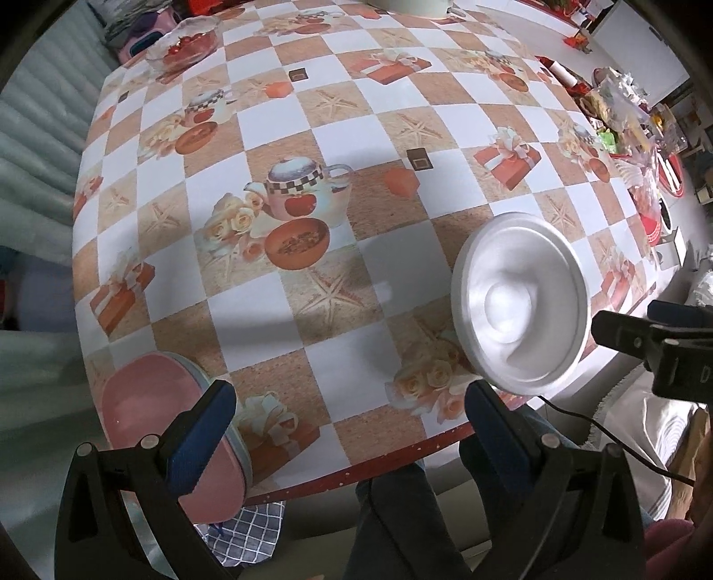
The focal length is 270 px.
| measured depth of the point at x=482, y=153 (mm) | 232 |
| direct distance the pink plate seen at x=147, y=402–the point at x=153, y=266 (mm) | 126 |
| the pink plate seen at x=147, y=402 depth (from camera) (mm) | 182 |
| depth at the point at x=383, y=242 (mm) | 220 |
